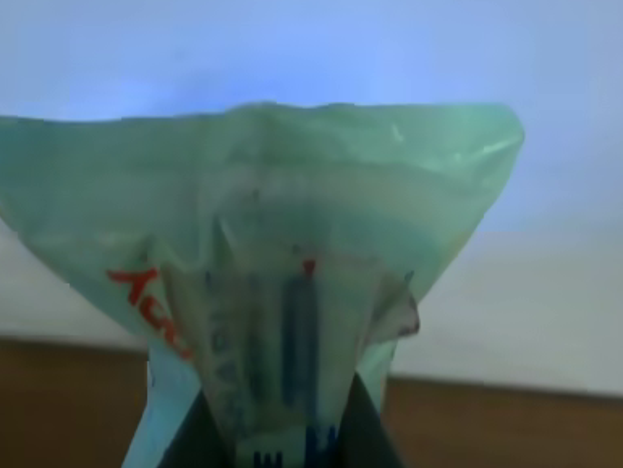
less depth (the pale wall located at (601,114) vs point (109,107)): the pale wall located at (601,114)
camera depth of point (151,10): 17 centimetres
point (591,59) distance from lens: 16 centimetres
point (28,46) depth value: 19 centimetres
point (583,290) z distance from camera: 23 centimetres
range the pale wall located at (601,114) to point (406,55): 7 centimetres
